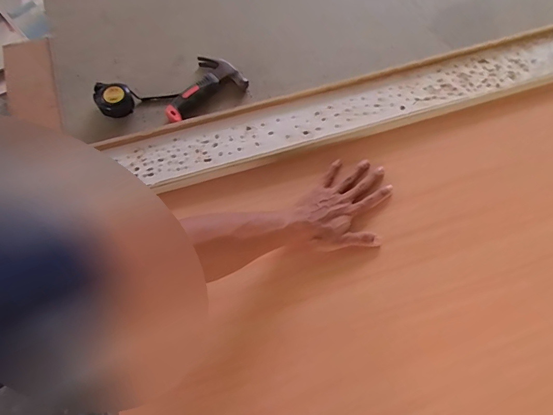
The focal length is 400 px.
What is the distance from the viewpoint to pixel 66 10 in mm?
819

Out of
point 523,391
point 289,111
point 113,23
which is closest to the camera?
point 523,391

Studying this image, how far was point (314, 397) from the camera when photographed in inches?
22.40

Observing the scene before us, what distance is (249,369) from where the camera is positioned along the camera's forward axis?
582 millimetres

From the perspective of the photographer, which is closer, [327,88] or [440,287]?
[440,287]

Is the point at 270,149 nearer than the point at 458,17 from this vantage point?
Yes

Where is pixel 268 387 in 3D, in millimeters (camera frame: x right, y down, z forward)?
(-11, 255, 573)

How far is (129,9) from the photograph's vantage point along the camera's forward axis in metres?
0.835

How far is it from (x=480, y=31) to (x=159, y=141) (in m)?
0.682

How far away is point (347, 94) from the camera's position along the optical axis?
73.2 centimetres

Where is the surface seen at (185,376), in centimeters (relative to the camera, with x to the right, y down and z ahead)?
(-13.0, 24.3, 58.1)

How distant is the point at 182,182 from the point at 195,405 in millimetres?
337

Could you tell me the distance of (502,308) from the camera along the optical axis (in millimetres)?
622

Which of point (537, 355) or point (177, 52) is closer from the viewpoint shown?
point (537, 355)

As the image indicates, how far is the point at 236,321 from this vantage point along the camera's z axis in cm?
60.6

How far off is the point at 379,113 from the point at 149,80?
434mm

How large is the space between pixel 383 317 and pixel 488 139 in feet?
1.234

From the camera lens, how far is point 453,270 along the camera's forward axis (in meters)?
0.644

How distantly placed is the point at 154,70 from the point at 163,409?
22.93 inches

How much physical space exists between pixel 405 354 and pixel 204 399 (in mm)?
296

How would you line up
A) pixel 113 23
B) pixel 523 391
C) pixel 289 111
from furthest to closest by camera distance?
pixel 113 23
pixel 289 111
pixel 523 391

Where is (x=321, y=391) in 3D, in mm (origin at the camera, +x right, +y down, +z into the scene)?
(64, 261, 572)

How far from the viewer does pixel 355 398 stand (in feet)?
1.862
